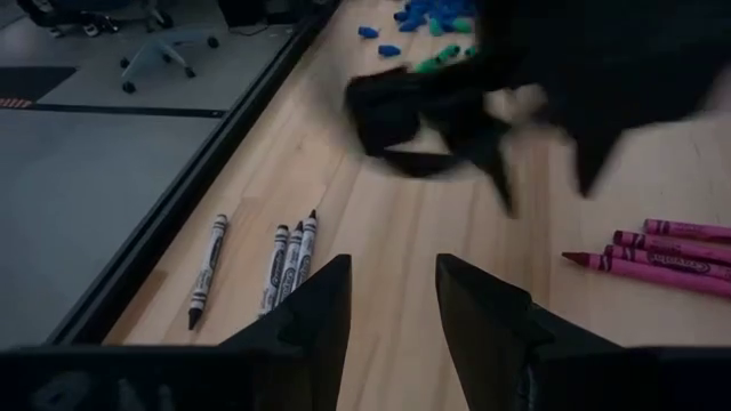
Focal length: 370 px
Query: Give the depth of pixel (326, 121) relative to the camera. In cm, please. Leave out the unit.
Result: 35.9
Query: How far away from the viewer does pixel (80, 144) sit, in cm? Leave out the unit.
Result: 204.7
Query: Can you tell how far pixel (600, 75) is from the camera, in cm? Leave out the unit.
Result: 10.5
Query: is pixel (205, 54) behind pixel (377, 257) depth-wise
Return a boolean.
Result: True
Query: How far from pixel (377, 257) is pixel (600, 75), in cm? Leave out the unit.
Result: 17.2
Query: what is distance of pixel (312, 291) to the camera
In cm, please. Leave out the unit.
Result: 7.8
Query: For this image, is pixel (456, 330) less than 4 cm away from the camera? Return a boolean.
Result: False
